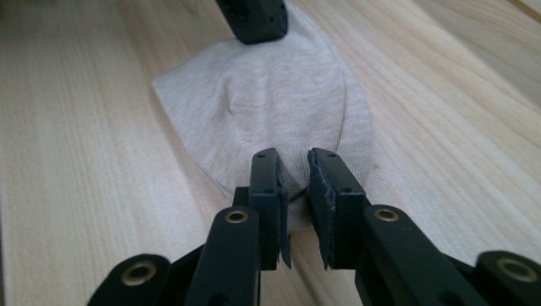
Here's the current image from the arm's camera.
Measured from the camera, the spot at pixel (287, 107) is 107 mm away.
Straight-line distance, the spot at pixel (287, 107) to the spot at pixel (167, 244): 73 mm.
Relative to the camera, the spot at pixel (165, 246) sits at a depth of 112 mm.
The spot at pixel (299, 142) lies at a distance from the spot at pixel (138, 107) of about 91 mm.
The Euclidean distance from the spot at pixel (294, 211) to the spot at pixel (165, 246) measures 57 mm.
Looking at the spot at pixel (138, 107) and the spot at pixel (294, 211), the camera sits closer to the spot at pixel (294, 211).
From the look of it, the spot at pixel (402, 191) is 114 mm from the camera.
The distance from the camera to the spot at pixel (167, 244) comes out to 113 mm.
